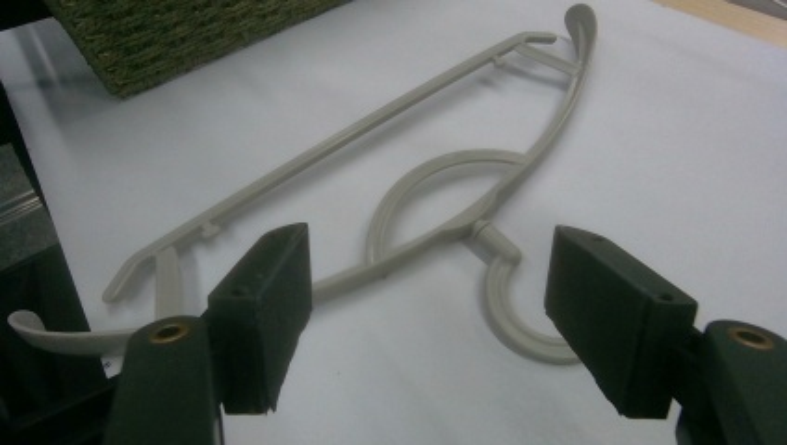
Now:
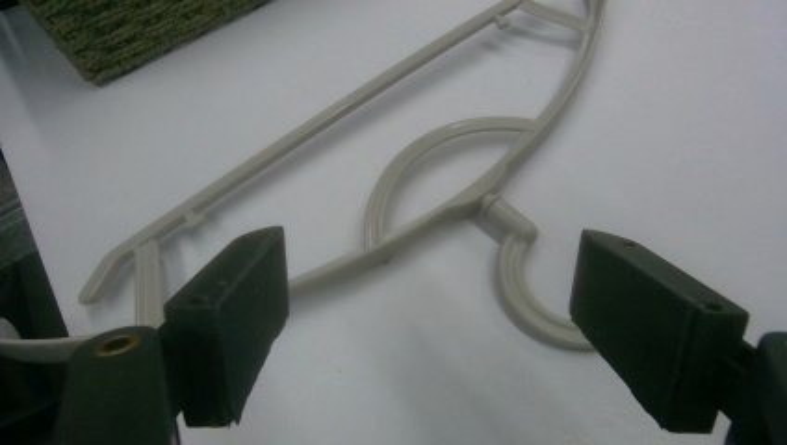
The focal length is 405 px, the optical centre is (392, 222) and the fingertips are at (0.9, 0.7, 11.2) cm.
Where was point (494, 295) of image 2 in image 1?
[481, 312]
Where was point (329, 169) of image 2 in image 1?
[336, 189]
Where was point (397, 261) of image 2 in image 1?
[394, 277]
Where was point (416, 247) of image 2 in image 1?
[412, 265]
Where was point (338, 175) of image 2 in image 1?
[344, 195]
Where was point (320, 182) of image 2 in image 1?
[327, 201]
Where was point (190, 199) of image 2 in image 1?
[207, 211]
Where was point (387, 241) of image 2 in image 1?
[386, 258]
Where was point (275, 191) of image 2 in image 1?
[286, 207]
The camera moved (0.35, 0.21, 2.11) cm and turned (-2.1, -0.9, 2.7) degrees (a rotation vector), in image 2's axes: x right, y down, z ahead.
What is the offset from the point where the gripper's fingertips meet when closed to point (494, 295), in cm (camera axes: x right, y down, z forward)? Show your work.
Same point in image 1: (481, 312)
Lens distortion: small
With the camera's turn undone = (481, 312) rotated by (2.1, 0.9, -2.7) degrees = (491, 292)
Disparity in x = 491 − 494 = -3 px, too small to triangulate
Depth ≈ 17.9 cm
Right of the camera = (x − centre x) × depth / focal length = (494 − 392) × 17.9 / 405 = 4.5 cm
Down from the camera = (y − centre y) × depth / focal length = (295 − 222) × 17.9 / 405 = 3.2 cm
Offset = (right, down, depth) − fingertips = (4.5, 3.2, 17.9) − (0.9, 0.7, 11.2) = (3.6, 2.5, 6.7) cm
If I closed now, would that point be between the fingertips? no
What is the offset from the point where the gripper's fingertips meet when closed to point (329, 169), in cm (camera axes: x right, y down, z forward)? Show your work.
Same point in image 1: (336, 189)
Lens distortion: small, but the shift is too small to rely on once the turn is undone
Depth ≈ 23.1 cm
Right of the camera = (x − centre x) × depth / focal length = (329 − 392) × 23.1 / 405 = -3.6 cm
Down from the camera = (y − centre y) × depth / focal length = (169 − 222) × 23.1 / 405 = -3.0 cm
Offset = (right, down, depth) − fingertips = (-3.6, -3.0, 23.1) − (0.9, 0.7, 11.2) = (-4.5, -3.7, 11.9) cm
If I closed now, would that point be between the fingertips? no
